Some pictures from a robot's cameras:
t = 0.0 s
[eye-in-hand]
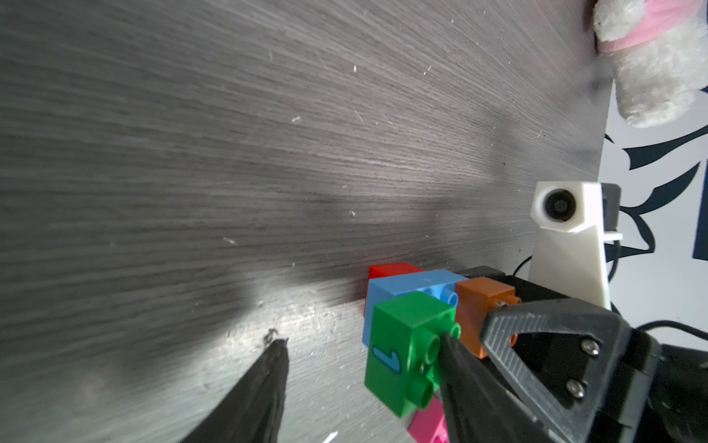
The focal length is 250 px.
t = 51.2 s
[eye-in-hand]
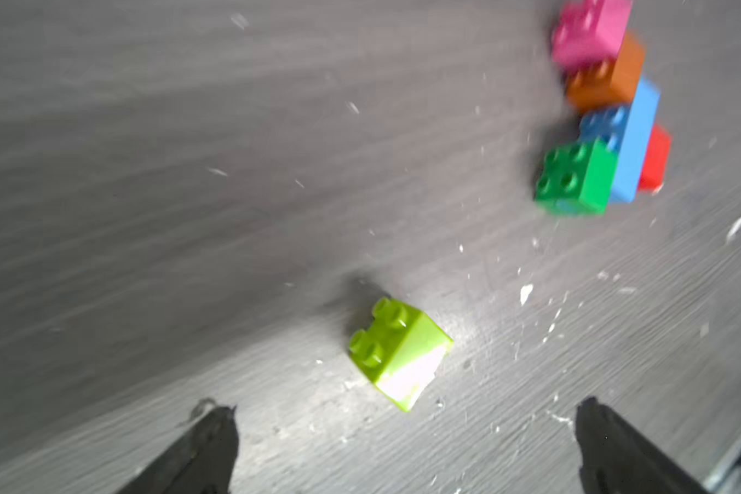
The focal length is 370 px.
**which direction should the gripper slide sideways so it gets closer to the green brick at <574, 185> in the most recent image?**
right

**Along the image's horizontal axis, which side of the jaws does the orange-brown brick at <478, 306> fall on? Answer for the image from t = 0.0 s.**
right

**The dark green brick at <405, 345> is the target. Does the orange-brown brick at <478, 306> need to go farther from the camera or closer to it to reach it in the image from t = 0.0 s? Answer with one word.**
closer

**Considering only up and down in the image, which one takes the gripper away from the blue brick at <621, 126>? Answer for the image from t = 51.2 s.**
down

